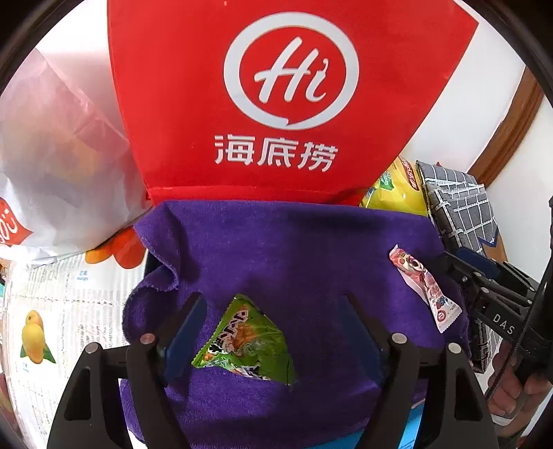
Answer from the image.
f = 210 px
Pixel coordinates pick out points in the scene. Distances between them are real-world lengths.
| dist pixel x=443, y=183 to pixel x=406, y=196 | 110 mm |
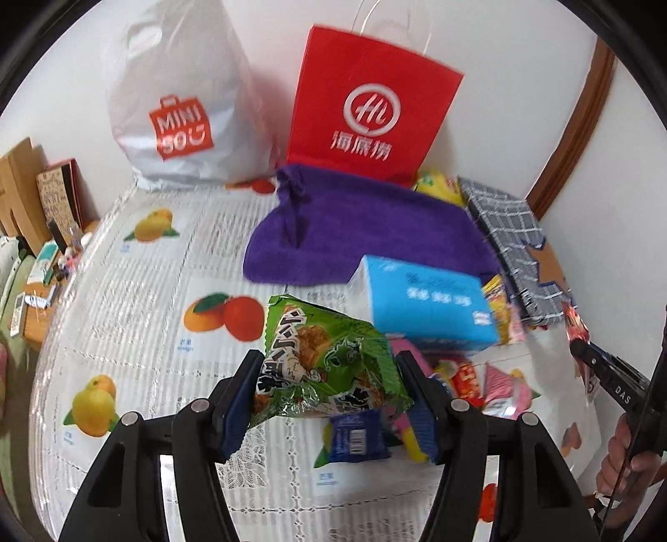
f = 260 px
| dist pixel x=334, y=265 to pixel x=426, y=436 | 216 mm |
